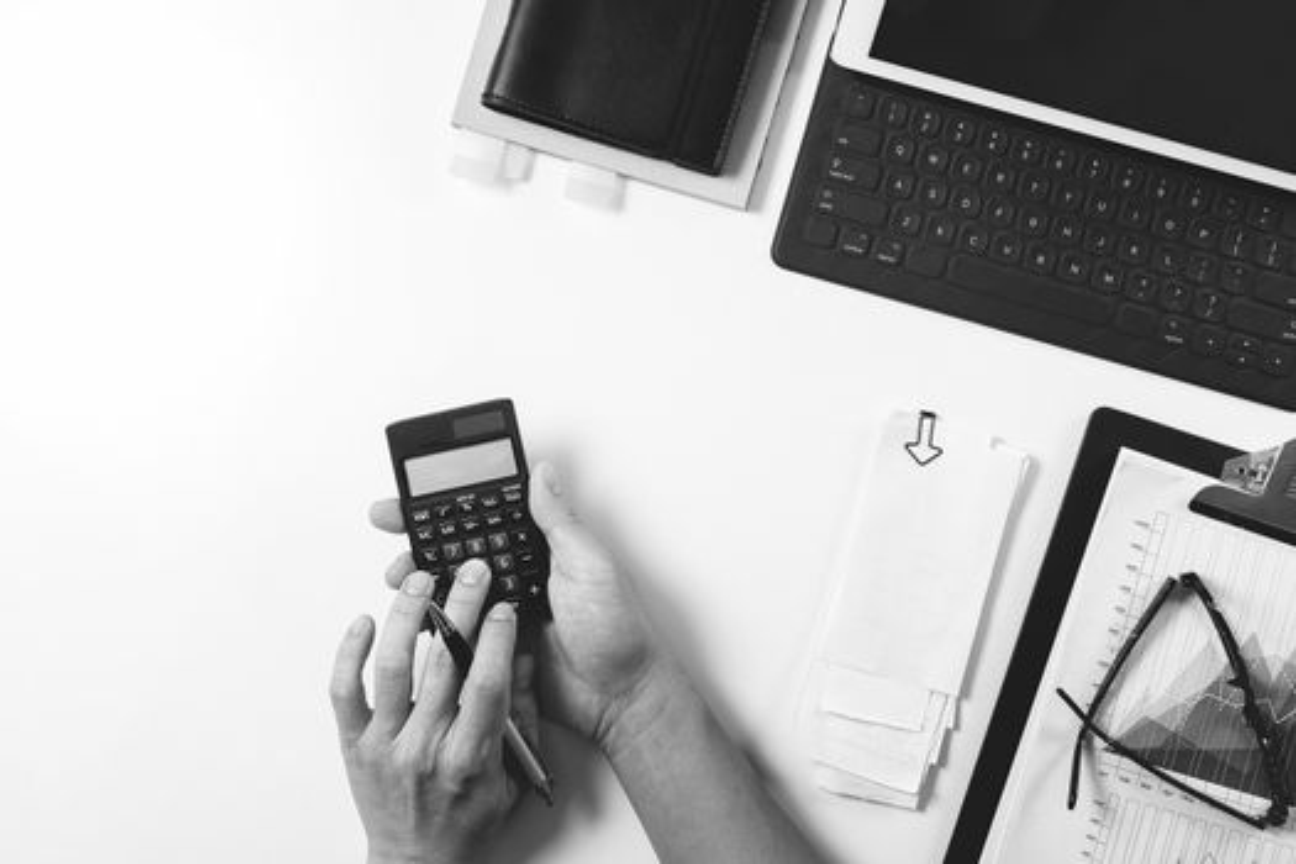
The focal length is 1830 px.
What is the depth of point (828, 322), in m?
1.067
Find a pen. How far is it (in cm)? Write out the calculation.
Pixel: (509, 726)
Opposite edges: (430, 606), (551, 805)
Span in pixels = sqrt((551 - 430)**2 + (805 - 606)**2) = 233 px
True span ~ 13.1 cm
Distance = focal length * true span / span in pixels = 1830 * 13.1 / 233 = 102.9 cm
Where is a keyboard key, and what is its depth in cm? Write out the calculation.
Pixel: (1030, 290)
Opposite edges: (951, 267), (1114, 312)
Span in pixels = sqrt((1114 - 951)**2 + (312 - 267)**2) = 169 px
True span ~ 9.7 cm
Distance = focal length * true span / span in pixels = 1830 * 9.7 / 169 = 105.0 cm
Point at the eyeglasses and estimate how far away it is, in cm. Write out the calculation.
Pixel: (1247, 712)
Opposite edges: (1121, 645), (1284, 820)
Span in pixels = sqrt((1284 - 1121)**2 + (820 - 645)**2) = 239 px
True span ~ 13.5 cm
Distance = focal length * true span / span in pixels = 1830 * 13.5 / 239 = 103.4 cm
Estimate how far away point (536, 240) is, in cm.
107.1
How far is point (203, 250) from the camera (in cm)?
107.3
